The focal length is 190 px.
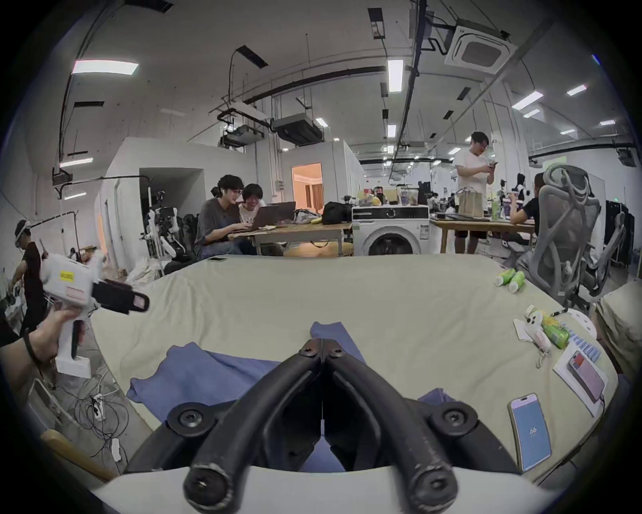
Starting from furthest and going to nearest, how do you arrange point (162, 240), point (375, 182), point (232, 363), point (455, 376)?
1. point (375, 182)
2. point (162, 240)
3. point (232, 363)
4. point (455, 376)

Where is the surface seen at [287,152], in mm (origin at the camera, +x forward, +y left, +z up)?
(5995, 1193, 3694)

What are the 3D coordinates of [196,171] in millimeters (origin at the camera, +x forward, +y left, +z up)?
(4131, 3386, 2348)

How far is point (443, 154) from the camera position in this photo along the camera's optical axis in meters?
6.725

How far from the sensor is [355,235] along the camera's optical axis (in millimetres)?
1417

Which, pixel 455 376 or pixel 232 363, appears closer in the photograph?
pixel 455 376

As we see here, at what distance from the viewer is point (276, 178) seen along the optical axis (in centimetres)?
605.4

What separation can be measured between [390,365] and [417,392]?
0.271ft

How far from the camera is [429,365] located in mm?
296

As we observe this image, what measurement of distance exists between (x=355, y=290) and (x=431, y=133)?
9.434 meters

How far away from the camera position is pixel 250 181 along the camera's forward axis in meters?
5.802

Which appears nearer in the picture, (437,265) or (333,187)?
(437,265)

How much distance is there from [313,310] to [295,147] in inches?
271.01

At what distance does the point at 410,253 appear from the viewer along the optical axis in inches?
53.36

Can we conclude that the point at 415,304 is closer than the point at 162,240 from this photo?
Yes

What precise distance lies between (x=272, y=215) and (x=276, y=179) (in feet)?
17.149

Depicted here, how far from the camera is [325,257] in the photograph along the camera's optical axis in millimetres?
1172

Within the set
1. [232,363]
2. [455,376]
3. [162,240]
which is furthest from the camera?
[162,240]

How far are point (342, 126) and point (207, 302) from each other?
8864 mm

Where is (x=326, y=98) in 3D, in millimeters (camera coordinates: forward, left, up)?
(5390, -206, 5812)

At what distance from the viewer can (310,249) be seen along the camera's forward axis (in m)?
1.907

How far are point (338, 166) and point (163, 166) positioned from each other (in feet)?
16.788

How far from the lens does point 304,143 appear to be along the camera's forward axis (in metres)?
5.696
